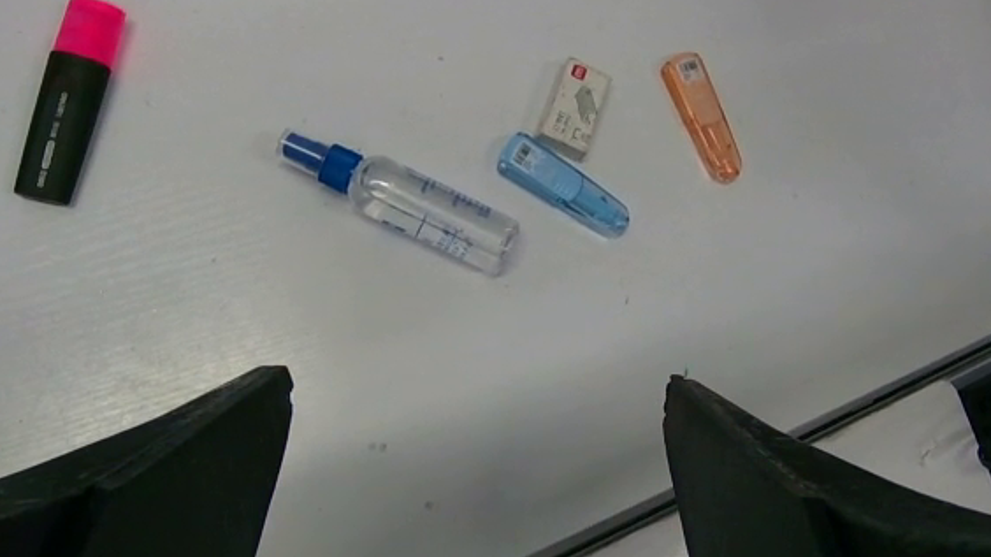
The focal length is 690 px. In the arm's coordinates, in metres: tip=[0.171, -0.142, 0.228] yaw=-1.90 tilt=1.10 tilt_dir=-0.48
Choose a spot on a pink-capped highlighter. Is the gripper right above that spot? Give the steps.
Pink-capped highlighter: pixel (81, 62)
Spot straight below the gripper: (371, 422)
Offset right in the image: about -0.148 m
Offset up in the image: about 0.168 m
Image right, in the arm's axes = (cos(yaw), sin(yaw)) = (cos(-1.90), sin(-1.90)) = (-0.323, -0.946)
Image up, in the arm's axes = (-sin(yaw), cos(yaw)) = (0.946, -0.323)
Move = offset right * image right + offset up * image up = -0.148 * (-0.323, -0.946) + 0.168 * (0.946, -0.323) = (0.207, 0.086) m
Target = tip + move = (0.171, -0.142) + (0.207, 0.086) = (0.378, -0.056) m
Distance to move = sqrt(0.207^2 + 0.086^2) = 0.224 m
Lined up (within 0.02 m)? 0.224 >= 0.02, so no
